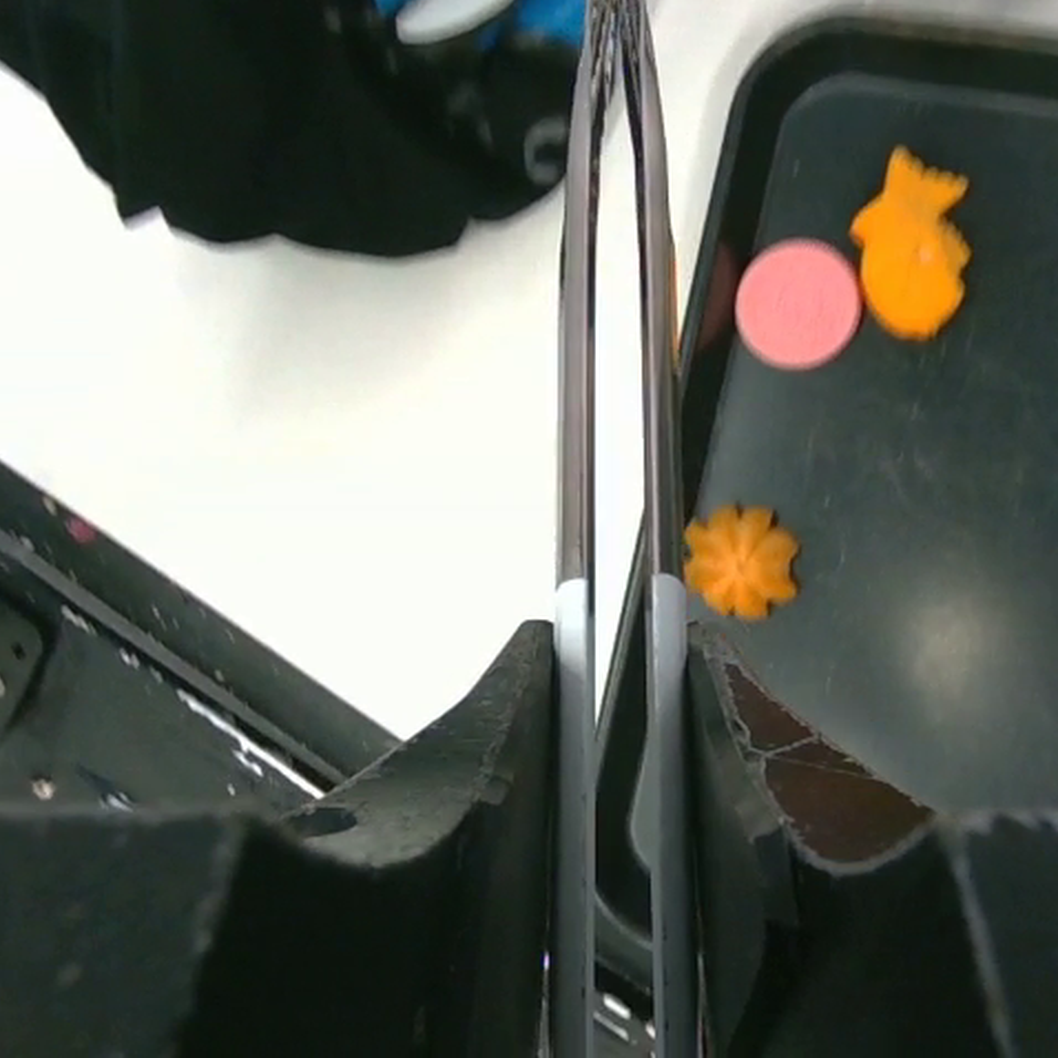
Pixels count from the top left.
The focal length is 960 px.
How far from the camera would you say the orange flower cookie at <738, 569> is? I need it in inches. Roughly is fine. It's roughly 14 in from the lens.
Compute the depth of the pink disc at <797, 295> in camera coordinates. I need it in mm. Roughly 347 mm from the viewpoint.
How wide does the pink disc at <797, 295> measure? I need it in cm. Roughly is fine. Around 4 cm, I'd say.
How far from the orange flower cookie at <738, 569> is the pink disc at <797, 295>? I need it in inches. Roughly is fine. approx 4 in
